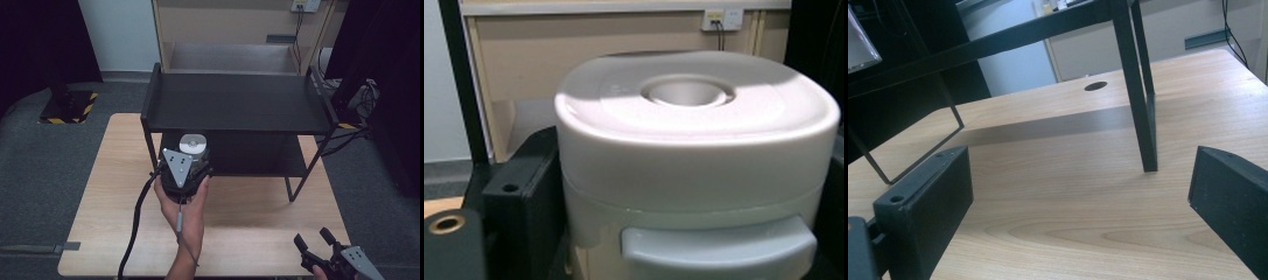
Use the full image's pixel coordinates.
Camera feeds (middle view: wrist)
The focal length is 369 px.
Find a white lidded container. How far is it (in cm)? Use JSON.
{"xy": [695, 178], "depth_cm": 6.4}
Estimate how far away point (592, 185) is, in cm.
7.0
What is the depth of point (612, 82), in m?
0.086
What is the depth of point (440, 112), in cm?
152.4
